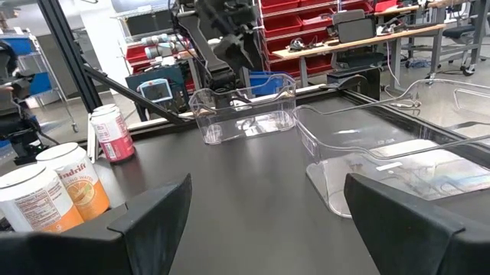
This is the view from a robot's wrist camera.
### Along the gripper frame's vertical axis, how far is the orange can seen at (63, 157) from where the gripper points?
The gripper should go 0.095 m down.

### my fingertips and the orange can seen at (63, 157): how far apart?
0.368 m away.

